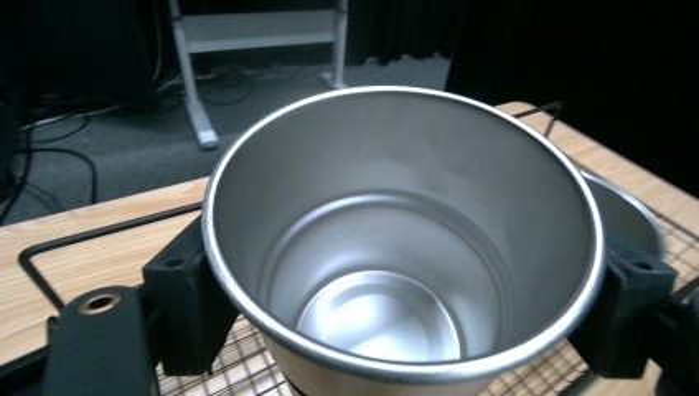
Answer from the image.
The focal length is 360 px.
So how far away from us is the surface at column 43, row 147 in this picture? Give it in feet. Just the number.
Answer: 4.5
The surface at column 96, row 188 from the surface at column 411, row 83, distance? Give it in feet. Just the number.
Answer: 5.3
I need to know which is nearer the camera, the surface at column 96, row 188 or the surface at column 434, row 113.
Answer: surface at column 434, row 113
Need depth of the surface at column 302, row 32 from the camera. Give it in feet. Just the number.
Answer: 5.5
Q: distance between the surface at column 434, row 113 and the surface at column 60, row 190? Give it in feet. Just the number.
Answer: 4.9
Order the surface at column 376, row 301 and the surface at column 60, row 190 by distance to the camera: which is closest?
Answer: surface at column 376, row 301
